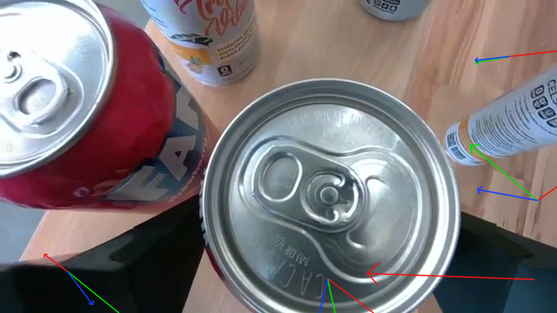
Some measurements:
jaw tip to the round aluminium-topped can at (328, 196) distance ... 3.7 cm
